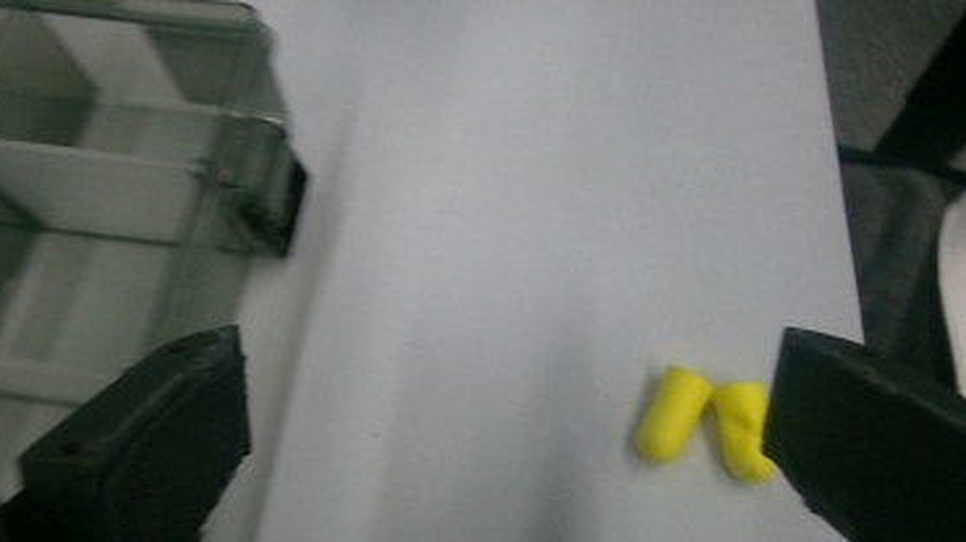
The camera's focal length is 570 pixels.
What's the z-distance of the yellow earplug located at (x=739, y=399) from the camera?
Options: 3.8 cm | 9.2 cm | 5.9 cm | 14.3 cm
14.3 cm
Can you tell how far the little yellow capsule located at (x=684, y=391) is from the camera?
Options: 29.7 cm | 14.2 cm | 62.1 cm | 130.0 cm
14.2 cm
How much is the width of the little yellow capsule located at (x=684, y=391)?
1.1 cm
